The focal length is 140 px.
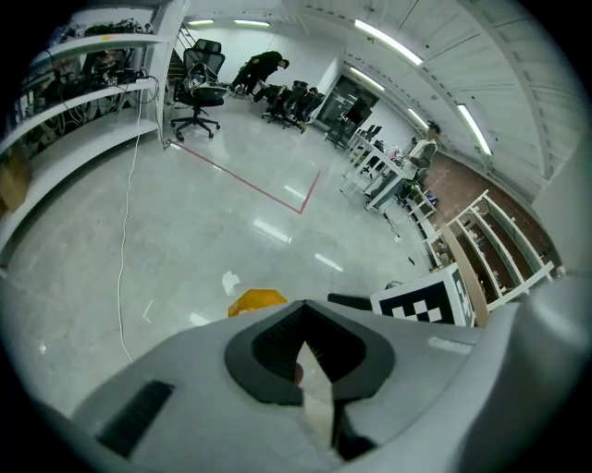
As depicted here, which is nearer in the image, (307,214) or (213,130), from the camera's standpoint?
(307,214)

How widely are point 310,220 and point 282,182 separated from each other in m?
0.524

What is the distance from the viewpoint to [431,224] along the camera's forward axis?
3.314 meters

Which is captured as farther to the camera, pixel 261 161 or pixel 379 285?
pixel 261 161

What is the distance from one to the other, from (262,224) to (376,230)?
1.530 m

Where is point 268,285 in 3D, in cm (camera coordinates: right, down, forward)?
(-17.6, 27.9, 72.6)

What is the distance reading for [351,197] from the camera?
202.6 centimetres

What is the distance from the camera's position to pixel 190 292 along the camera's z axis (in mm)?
521

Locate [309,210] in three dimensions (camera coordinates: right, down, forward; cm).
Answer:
(7.9, -23.7, 130.9)

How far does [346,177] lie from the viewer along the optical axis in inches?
99.60

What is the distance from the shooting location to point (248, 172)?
4.046 ft

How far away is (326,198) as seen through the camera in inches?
63.34

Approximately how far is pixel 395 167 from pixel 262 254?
1886mm

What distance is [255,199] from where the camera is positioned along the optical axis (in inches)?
42.04

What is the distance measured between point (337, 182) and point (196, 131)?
2124mm

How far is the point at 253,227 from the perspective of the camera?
0.903 meters

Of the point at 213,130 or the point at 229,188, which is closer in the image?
the point at 229,188
